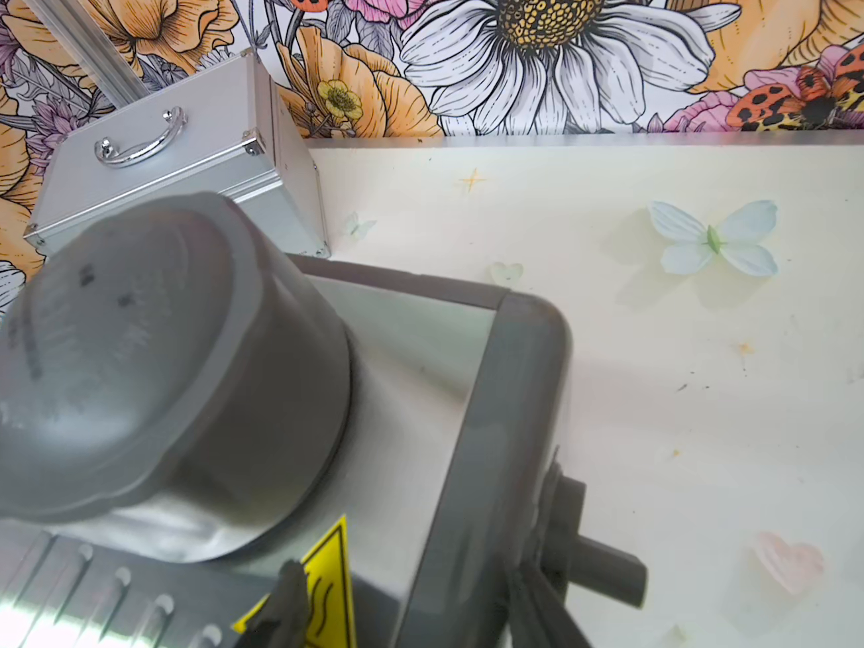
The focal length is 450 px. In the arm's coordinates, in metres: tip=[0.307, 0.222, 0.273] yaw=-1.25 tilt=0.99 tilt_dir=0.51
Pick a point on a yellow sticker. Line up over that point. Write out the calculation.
Yellow sticker: at (328, 602)
Where the gripper would land: (412, 583)
Offset right in the picture ≈ -0.018 m
Offset up in the picture ≈ -0.003 m
Picture right, in the arm's axes = (cos(yaw), sin(yaw)) = (cos(-1.25), sin(-1.25)) = (0.315, -0.949)
Picture up, in the arm's axes = (-sin(yaw), cos(yaw)) = (0.949, 0.315)
Move = offset right × picture right + offset up × picture up = -0.018 × (0.315, -0.949) + (-0.003) × (0.949, 0.315) = (-0.009, 0.016) m
Target = tip + move = (0.307, 0.222) + (-0.009, 0.016) = (0.298, 0.238) m
Distance to move = √((-0.009)² + 0.016²) = 0.018 m
Lined up to begin with (within 0.02 m)? 0.018 < 0.02, so yes
